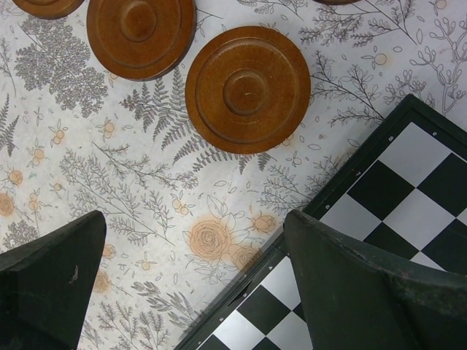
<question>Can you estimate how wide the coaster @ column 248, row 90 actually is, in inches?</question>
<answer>4.2 in</answer>
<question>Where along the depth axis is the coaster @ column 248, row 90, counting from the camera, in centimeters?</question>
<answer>27.8 cm</answer>
